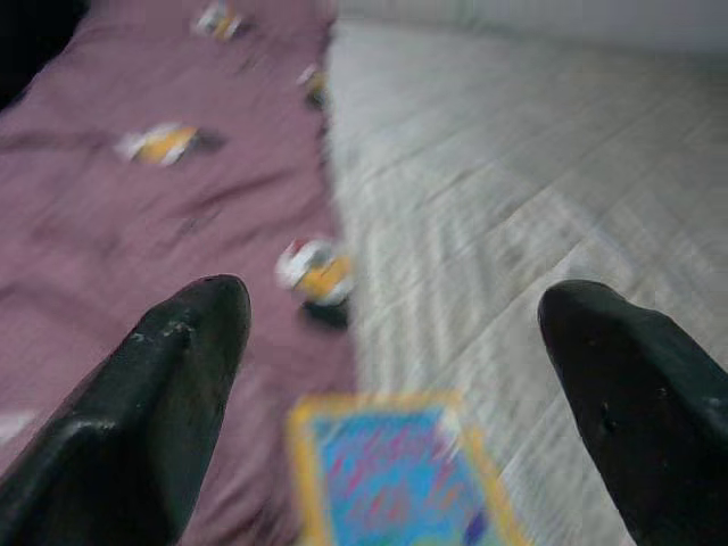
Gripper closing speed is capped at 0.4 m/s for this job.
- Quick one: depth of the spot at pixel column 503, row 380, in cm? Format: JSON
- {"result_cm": 45.4}
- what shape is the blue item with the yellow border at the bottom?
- rectangular
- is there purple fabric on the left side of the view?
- yes, there is
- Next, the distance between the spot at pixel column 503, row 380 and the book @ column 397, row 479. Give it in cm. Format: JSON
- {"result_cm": 16.1}
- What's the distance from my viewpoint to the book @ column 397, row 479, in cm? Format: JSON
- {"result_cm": 35.0}
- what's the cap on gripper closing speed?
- The gripper closing speed is capped at 0.4 m/s.
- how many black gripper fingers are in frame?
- two
